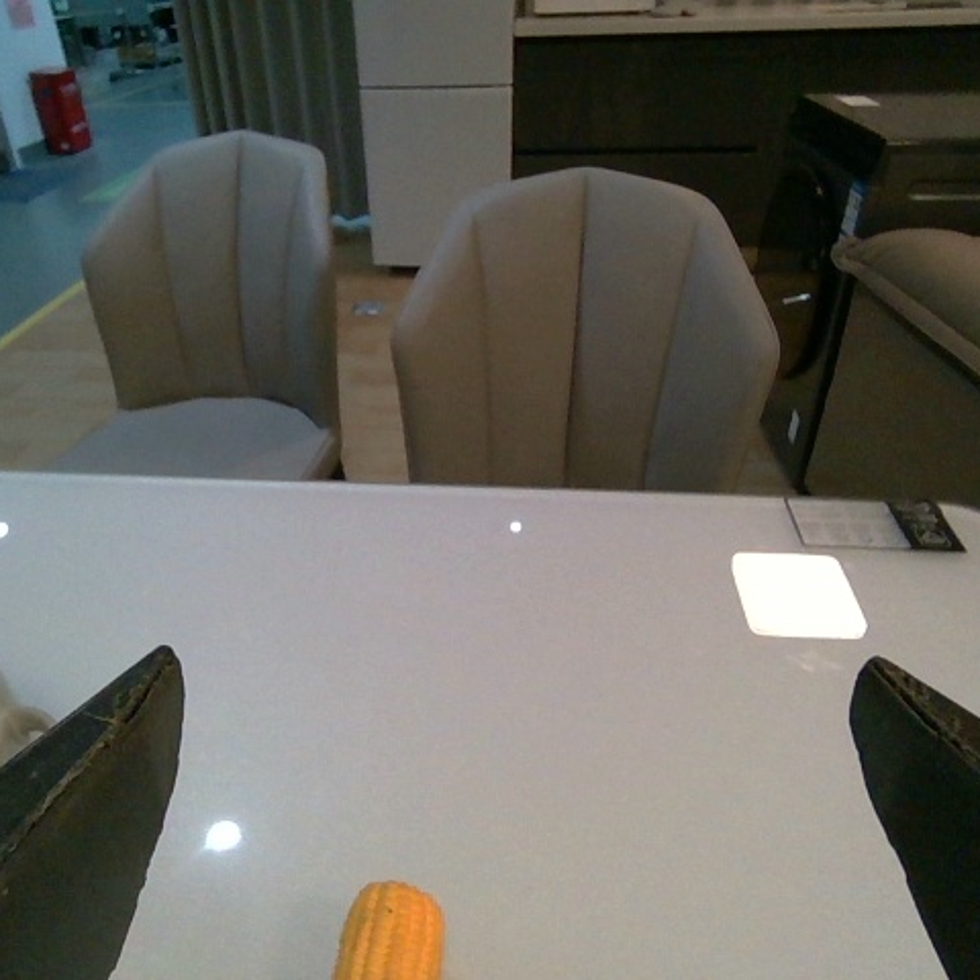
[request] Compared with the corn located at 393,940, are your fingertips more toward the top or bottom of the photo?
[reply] top
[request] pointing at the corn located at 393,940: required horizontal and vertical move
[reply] 0.034 m left, then 0.281 m down
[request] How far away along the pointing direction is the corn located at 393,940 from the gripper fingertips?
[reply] 0.138 m
